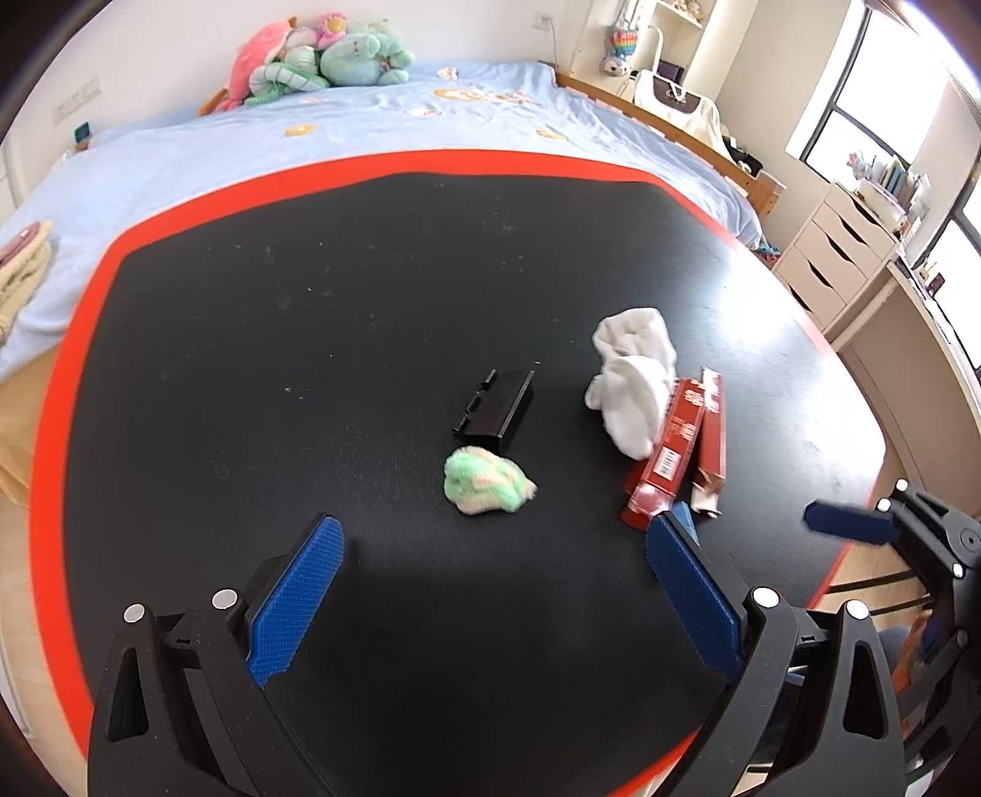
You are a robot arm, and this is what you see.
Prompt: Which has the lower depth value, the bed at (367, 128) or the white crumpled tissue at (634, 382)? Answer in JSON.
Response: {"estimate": "white crumpled tissue"}

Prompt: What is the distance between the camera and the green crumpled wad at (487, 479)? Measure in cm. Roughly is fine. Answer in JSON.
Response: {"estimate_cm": 14}

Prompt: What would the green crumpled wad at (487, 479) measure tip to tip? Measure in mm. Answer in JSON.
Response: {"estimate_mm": 36}

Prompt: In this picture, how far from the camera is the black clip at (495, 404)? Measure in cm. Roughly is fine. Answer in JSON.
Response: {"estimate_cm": 17}

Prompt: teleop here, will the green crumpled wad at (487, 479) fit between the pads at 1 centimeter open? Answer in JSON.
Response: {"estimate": false}

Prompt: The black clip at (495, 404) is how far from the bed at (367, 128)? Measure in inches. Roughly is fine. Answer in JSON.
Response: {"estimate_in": 27}

